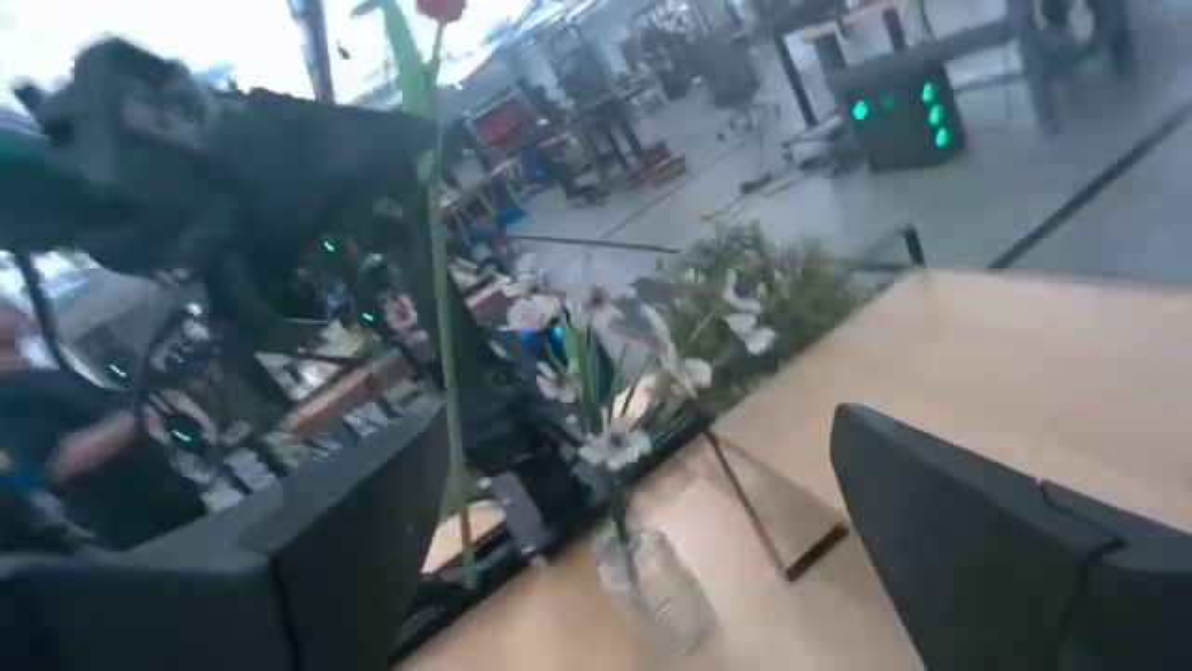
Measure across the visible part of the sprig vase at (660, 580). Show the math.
Real size ≈ 5.3 cm
Endpoints: (626, 610), (682, 562)
Size in pixels = √((682 - 626)² + (610 - 562)²) = 74 px
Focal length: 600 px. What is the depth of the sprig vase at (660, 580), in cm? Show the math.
Distance = focal length × real size / size in pixels = 600 × 5.3 / 74 = 43.0 cm
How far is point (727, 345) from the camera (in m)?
0.446
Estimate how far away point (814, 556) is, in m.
0.453
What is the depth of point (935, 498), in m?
0.078
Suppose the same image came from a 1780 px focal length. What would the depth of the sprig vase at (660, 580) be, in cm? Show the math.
Distance = focal length × real size / size in pixels = 1780 × 5.3 / 74 = 127.5 cm
